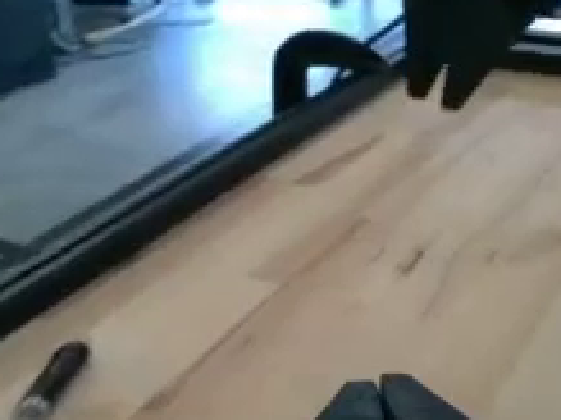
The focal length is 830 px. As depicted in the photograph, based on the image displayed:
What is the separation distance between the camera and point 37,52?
3.736m

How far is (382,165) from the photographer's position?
592 mm

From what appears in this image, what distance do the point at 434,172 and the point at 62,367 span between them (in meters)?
0.301

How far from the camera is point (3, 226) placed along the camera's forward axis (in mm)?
2485

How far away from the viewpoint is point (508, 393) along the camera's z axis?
355 millimetres

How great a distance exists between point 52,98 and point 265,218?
10.505ft

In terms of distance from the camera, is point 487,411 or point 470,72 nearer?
point 487,411

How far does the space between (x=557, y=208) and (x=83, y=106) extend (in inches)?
123.23

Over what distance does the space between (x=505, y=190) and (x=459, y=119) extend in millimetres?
137

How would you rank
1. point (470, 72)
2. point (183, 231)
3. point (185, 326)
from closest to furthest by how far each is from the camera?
1. point (470, 72)
2. point (185, 326)
3. point (183, 231)

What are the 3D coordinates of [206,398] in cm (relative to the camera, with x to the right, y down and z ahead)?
(-3.3, 8.4, 36.2)

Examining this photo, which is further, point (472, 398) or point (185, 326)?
point (185, 326)

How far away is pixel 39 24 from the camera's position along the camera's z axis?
372.5 centimetres

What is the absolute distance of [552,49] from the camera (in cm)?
77.4

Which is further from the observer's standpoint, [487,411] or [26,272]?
[26,272]

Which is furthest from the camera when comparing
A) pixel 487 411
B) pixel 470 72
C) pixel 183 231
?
pixel 183 231

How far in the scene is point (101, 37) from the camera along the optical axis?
165.10 inches

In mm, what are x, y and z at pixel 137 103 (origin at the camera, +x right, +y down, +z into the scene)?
(-583, -425, 3427)

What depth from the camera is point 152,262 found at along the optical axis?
1.561 feet

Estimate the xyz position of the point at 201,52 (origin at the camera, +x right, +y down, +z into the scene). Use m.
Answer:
(-0.385, -0.756, 4.106)

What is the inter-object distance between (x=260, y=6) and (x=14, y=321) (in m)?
4.466

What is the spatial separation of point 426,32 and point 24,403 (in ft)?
0.806

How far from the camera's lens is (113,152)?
297.2 centimetres
